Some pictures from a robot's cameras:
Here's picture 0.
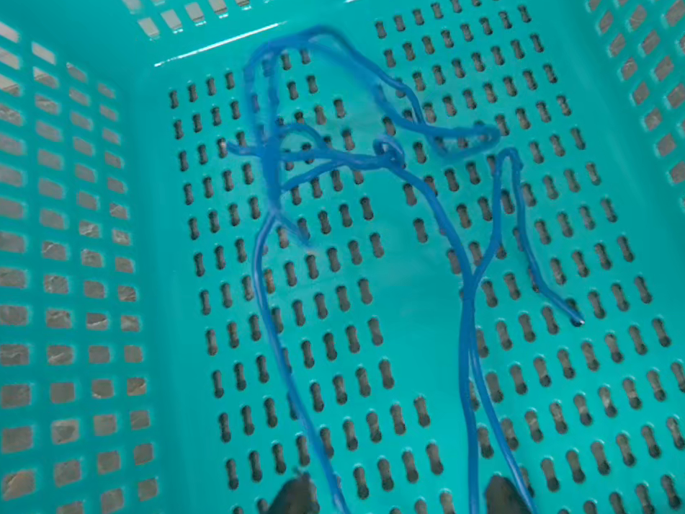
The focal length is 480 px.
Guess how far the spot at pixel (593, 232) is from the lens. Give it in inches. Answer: The spot at pixel (593, 232) sits about 7 inches away.
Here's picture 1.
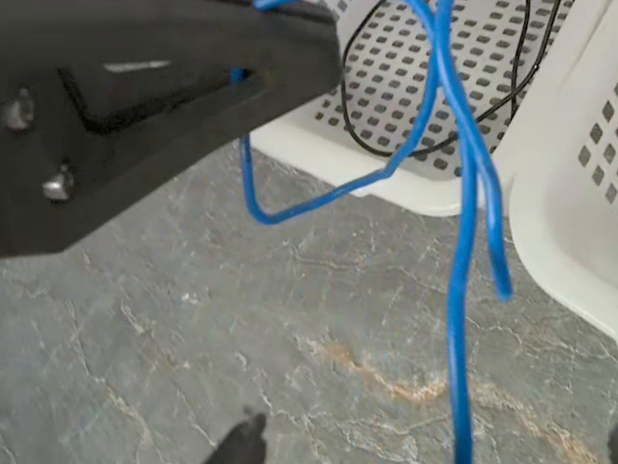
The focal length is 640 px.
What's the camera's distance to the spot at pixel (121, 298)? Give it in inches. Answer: 20 inches or so.
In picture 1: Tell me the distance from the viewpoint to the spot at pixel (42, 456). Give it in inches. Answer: Depth: 19 inches.
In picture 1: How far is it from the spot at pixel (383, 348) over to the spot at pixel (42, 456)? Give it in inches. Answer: Somewhere around 10 inches.
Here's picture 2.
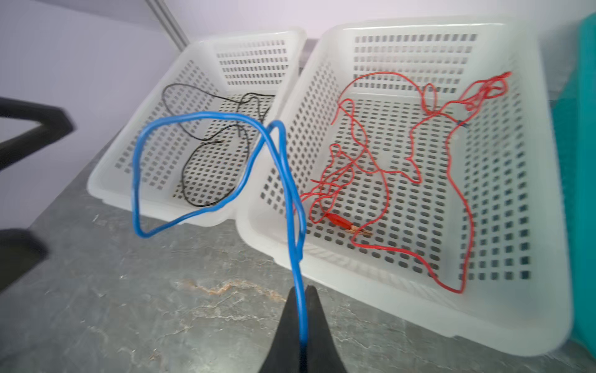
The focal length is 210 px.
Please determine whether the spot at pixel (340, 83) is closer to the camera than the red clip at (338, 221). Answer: No
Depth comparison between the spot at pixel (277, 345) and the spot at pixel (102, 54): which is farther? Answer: The spot at pixel (102, 54).
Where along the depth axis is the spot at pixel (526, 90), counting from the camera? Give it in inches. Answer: Roughly 8 inches from the viewpoint.
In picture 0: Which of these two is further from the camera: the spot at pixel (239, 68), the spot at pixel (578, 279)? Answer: The spot at pixel (239, 68) is deeper.
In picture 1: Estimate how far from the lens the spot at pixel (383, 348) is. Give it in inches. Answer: It's about 14 inches away.
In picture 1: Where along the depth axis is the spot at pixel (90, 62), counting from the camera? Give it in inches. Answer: Maybe 5 inches.
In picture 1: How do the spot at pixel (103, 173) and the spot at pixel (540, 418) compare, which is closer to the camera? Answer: That would be the spot at pixel (103, 173).
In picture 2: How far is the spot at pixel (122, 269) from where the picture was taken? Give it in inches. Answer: 14 inches or so.
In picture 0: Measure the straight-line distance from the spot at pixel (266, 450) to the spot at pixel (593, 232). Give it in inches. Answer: Best guess: 6 inches.
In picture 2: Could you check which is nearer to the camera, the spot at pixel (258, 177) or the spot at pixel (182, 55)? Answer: The spot at pixel (258, 177) sits closer.
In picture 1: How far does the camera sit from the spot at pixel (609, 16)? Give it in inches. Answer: Roughly 9 inches.
